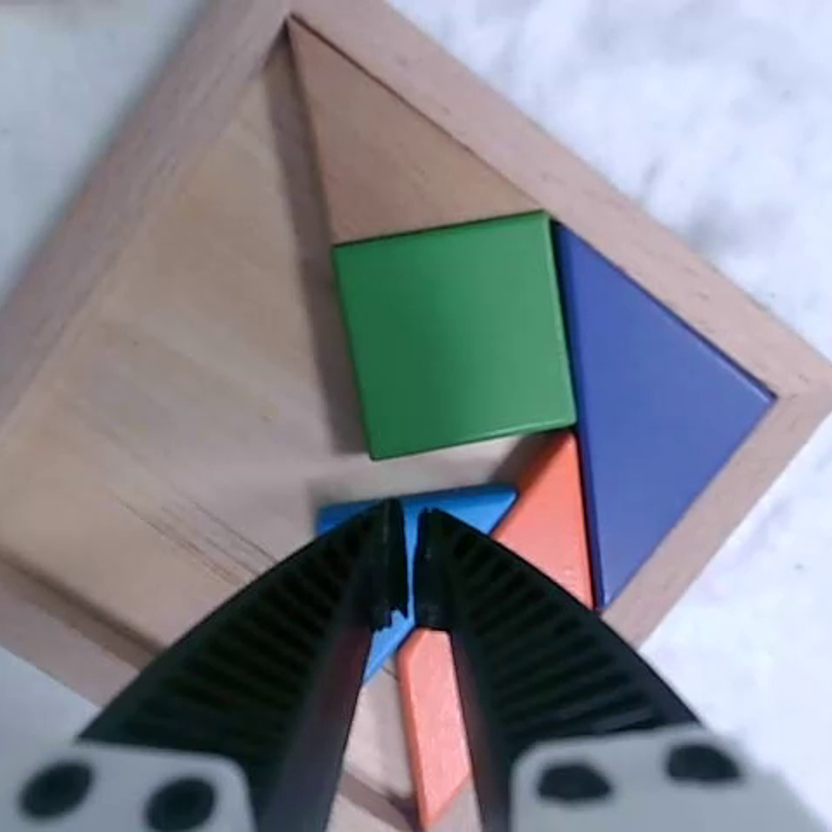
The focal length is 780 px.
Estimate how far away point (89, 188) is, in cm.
12.3
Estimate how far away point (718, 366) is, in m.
0.13
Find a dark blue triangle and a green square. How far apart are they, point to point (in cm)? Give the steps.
Dark blue triangle: pixel (649, 406), depth ~ 12.9 cm
Green square: pixel (455, 330), depth ~ 12.4 cm
Difference in the image plane ~ 3.4 cm
Depth difference = 12.9 - 12.4 = 0.5 cm
Total distance = sqrt(difference in the image plane**2 + depth difference**2) = sqrt(3.4**2 + 0.5**2) = 3.4 cm
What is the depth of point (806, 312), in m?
0.14
